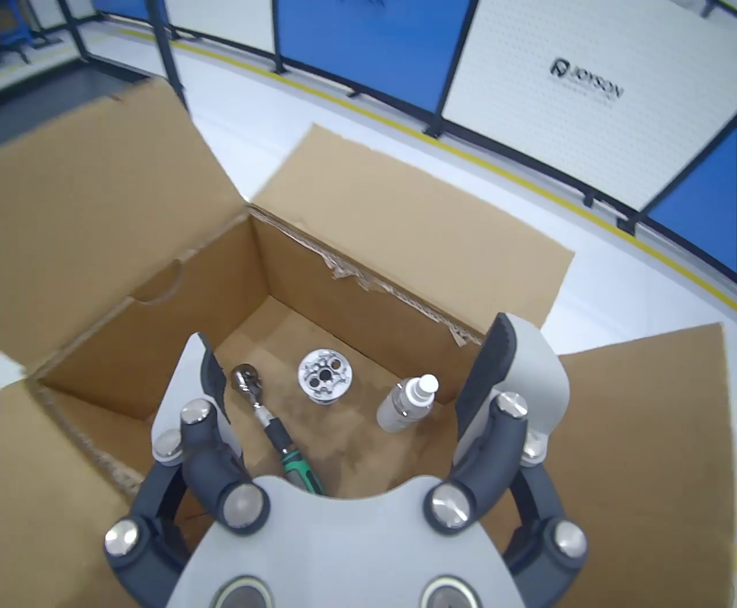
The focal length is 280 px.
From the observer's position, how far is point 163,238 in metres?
0.230

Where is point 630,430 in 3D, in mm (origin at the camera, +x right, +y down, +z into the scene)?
(135, 61, 131)

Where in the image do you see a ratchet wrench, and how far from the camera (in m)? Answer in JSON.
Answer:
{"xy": [269, 424], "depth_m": 0.301}

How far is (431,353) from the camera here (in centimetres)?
27.9

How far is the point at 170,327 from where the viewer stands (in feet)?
0.889

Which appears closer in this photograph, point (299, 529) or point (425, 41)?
point (299, 529)

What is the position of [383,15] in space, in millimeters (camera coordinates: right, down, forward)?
(138, -1773, 1536)

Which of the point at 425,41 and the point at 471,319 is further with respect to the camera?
the point at 425,41

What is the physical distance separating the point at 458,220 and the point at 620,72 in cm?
200.5

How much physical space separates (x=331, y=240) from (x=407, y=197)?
0.087m

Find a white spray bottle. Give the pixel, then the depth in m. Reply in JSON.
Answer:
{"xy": [406, 402], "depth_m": 0.243}

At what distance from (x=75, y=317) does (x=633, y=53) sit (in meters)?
2.293

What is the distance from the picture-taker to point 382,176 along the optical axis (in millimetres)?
277

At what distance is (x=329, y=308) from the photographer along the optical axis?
1.088 ft

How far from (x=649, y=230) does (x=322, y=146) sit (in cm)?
242.1

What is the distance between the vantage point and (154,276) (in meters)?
0.229

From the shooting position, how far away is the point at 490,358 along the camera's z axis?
90 millimetres

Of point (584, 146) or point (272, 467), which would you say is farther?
point (584, 146)

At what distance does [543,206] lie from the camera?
1683mm
